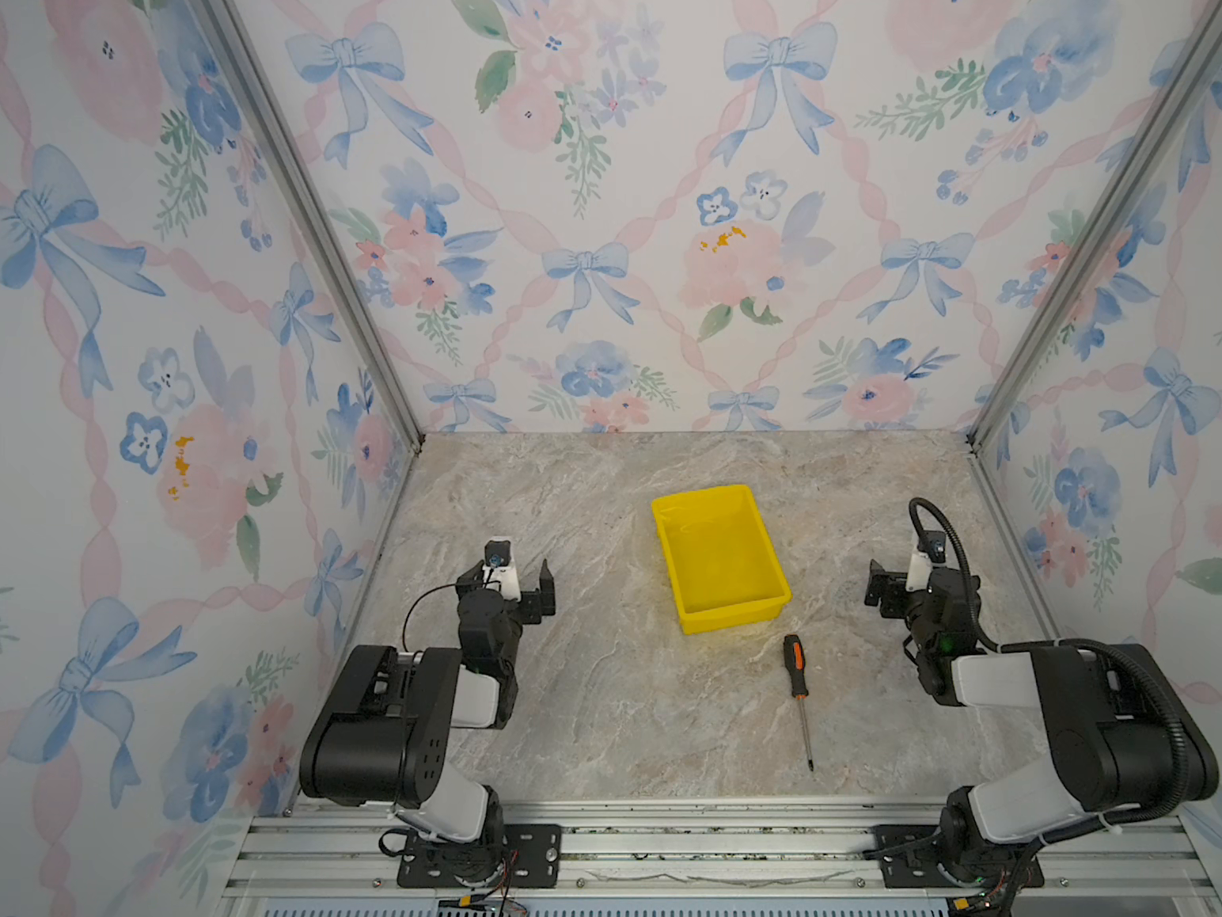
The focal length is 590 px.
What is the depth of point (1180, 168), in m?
0.781
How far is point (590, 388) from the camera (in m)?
1.174
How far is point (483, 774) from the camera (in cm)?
82.3
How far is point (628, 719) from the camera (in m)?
0.871
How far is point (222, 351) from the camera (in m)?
0.709
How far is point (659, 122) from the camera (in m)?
0.816
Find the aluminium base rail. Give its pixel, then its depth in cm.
(621, 871), 75.1 cm
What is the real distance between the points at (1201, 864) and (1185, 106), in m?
0.969
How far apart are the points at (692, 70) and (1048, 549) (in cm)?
95.8
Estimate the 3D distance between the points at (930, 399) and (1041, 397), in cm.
19.1
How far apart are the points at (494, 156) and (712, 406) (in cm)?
58.4
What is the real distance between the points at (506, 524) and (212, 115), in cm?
68.2
